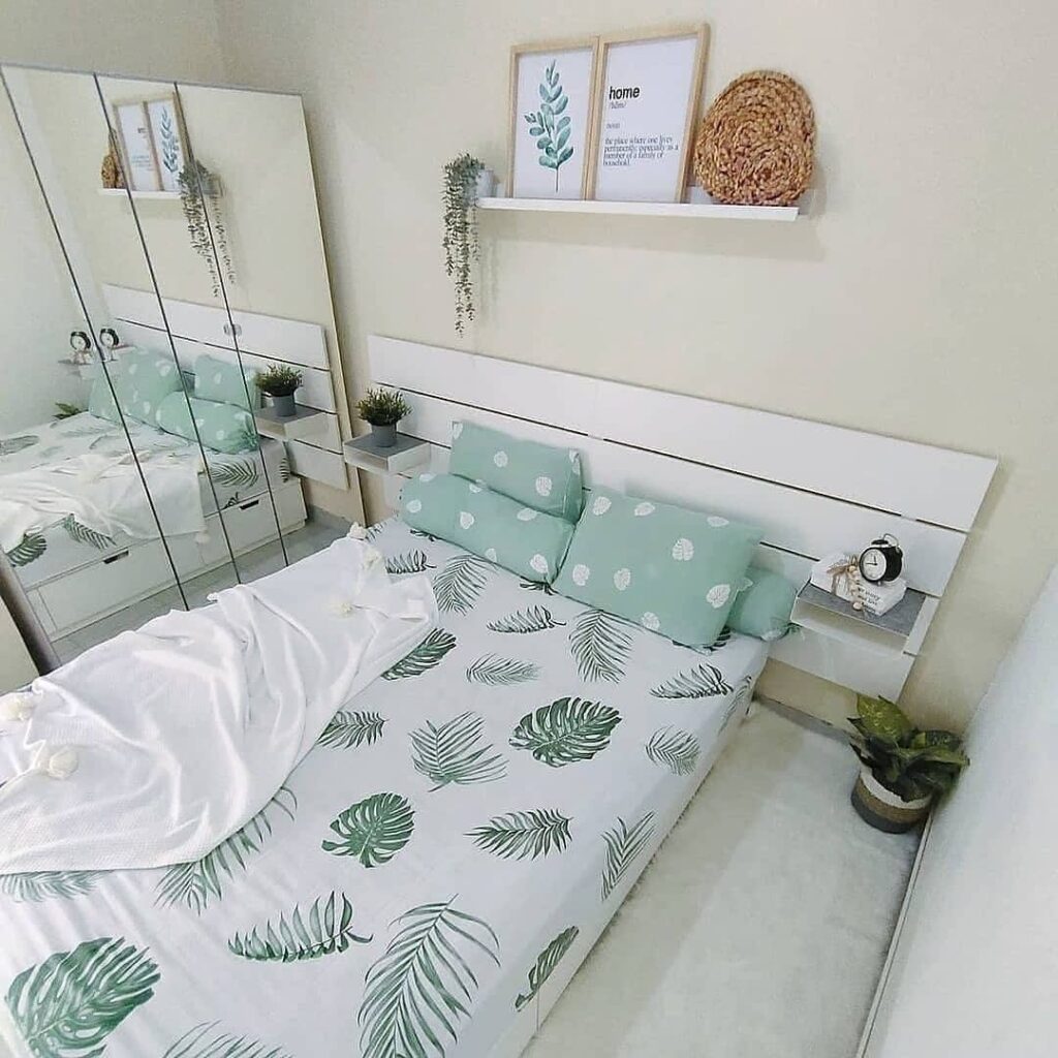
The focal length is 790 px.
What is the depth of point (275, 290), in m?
2.857
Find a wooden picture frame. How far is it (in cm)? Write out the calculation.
Position in the image: (647, 114)
Endpoints: (627, 200), (663, 29)
Size in pixels = √((663 − 627)² + (200 − 29)²) = 175 px
True size ≈ 44.2 cm
Distance from the camera = focal length × true size / size in pixels = 790 × 44.2 / 175 = 199.5 cm
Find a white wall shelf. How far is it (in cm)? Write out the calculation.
Position in the image: (643, 208)
Endpoints: (480, 205), (798, 214)
Size in pixels = √((798 − 480)² + (214 − 205)²) = 318 px
True size ≈ 78.8 cm
Distance from the camera = focal length × true size / size in pixels = 790 × 78.8 / 318 = 195.8 cm
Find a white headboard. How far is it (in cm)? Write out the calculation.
Position in the image: (723, 475)
Endpoints: (368, 344), (957, 560)
Size in pixels = √((957 − 368)² + (560 − 344)²) = 627 px
True size ≈ 177.6 cm
Distance from the camera = focal length × true size / size in pixels = 790 × 177.6 / 627 = 223.8 cm
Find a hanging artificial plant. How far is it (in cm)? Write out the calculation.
Position in the image: (461, 230)
Endpoints: (461, 155), (461, 333)
Size in pixels = 333 − 155 = 178 px
True size ≈ 54.2 cm
Distance from the camera = focal length × true size / size in pixels = 790 × 54.2 / 178 = 240.6 cm
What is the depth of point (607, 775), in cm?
177.1
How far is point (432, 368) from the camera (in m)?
2.777
